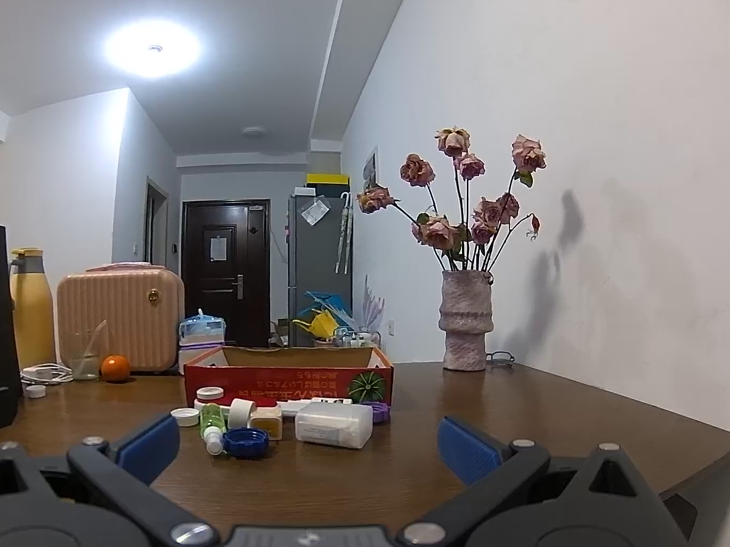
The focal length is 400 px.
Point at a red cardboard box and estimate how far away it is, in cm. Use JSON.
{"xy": [289, 377], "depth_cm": 60.8}
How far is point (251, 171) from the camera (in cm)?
500.0
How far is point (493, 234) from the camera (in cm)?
79.4
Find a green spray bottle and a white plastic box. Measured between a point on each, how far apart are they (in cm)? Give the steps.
Green spray bottle: pixel (211, 422), depth ~ 47.5 cm
White plastic box: pixel (333, 424), depth ~ 46.0 cm
Gap across the image ~ 15.1 cm
Depth gap = 47.5 - 46.0 = 1.5 cm
Straight-line distance = sqrt(gap across the image**2 + depth gap**2) = sqrt(15.1**2 + 1.5**2) = 15.2 cm
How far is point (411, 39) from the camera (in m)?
1.598
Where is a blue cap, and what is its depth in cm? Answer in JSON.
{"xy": [245, 442], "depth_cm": 43.3}
